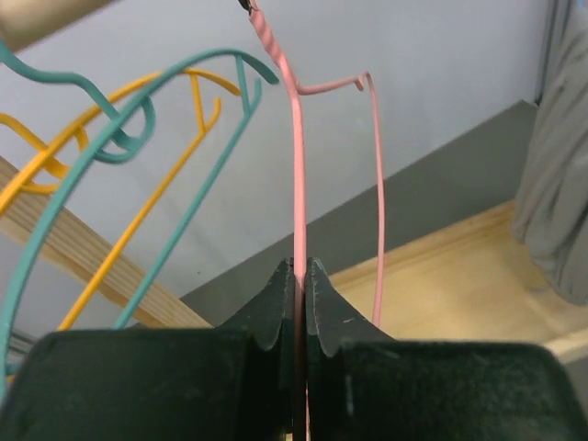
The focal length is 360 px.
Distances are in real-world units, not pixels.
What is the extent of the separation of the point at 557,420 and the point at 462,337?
1.888ft

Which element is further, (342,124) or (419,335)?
(342,124)

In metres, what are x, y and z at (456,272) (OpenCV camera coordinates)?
(0.264, 0.086, 0.600)

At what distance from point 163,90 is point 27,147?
0.669 ft

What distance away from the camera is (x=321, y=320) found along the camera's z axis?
0.086 metres

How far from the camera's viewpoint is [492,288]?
0.563 metres

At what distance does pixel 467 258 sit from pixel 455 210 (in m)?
0.111

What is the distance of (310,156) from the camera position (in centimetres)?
68.6

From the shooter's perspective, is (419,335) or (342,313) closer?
(342,313)

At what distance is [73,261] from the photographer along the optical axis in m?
0.282

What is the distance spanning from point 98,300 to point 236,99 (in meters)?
0.487

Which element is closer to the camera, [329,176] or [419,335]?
[419,335]

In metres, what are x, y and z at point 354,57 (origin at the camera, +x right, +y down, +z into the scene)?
(0.092, -0.272, 0.594)

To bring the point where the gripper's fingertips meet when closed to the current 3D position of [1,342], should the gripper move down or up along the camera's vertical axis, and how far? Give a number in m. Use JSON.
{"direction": "down", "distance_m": 0.046}

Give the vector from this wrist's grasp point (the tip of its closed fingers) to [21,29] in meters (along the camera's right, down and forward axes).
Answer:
(-0.142, -0.116, 0.032)

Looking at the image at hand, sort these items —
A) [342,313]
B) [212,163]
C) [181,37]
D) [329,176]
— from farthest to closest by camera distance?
[329,176], [212,163], [181,37], [342,313]

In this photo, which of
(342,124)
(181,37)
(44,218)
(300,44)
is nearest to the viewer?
(44,218)

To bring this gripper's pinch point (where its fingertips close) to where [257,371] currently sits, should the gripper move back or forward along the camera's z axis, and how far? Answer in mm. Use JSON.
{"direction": "back", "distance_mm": 105}

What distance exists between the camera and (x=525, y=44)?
70.7cm

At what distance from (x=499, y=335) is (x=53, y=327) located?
0.808 m

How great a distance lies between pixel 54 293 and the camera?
0.661 meters

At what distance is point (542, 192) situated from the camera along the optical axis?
0.370m

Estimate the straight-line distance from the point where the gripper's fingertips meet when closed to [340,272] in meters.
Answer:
0.492

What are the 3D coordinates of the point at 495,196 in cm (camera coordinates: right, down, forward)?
(37.0, -4.7, 66.9)

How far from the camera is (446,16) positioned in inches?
23.96

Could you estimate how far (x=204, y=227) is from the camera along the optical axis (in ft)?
2.286

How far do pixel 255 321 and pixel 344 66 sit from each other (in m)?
0.592
